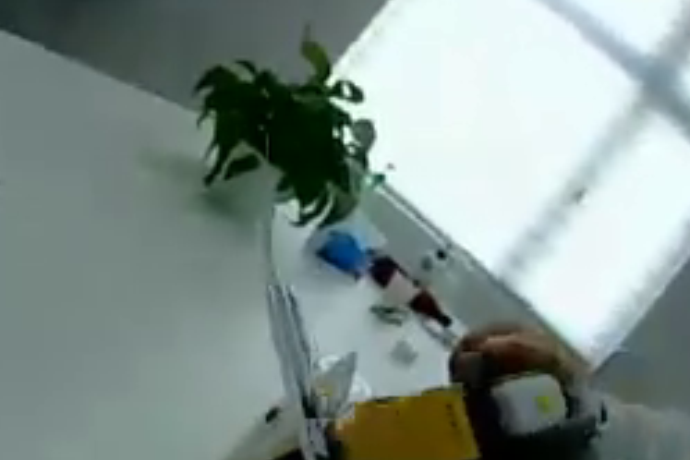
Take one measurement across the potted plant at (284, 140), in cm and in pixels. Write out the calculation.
True size ≈ 30.3 cm
Edges: (209, 165), (359, 116)
Size in the image = √((359 − 209)² + (165 − 116)²) = 158 px
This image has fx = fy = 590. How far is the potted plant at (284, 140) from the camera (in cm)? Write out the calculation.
Distance from the camera = focal length × true size ÷ size in the image = 590 × 30.3 ÷ 158 = 113.1 cm
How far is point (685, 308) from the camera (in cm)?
223.9
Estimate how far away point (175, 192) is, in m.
0.962
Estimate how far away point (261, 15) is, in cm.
266.8
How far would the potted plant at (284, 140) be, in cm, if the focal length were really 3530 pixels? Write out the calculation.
Distance from the camera = focal length × true size ÷ size in the image = 3530 × 30.3 ÷ 158 = 677.0 cm
